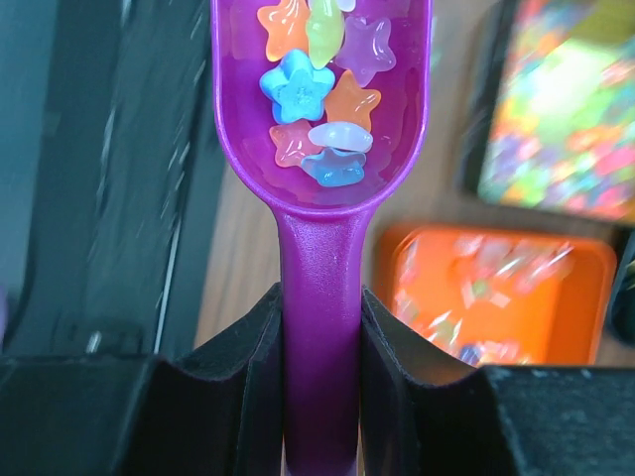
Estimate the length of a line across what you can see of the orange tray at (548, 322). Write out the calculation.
True span ≈ 19.9 cm
Opposite edges: (373, 287), (606, 308)
Apparent span = √((606 − 373)² + (308 − 287)²) = 234 px
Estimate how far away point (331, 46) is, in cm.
10.1
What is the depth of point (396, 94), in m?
0.10
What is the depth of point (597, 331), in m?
0.33
